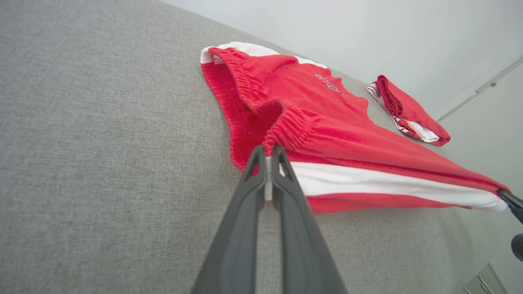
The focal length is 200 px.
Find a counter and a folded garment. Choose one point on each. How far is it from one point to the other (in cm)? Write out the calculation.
Counter: at (102, 163), depth ≈ 11.9 cm
Folded garment: at (408, 112), depth ≈ 37.5 cm
Offset across the image ≈ 38.4 cm
Depth offset = 37.5 − 11.9 = 25.6 cm
Straight-line distance = √(offset across the image² + depth offset²) = √(38.4² + 25.6²) = 46.2 cm
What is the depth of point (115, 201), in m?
0.112
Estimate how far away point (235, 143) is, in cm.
16.8
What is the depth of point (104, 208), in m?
0.108
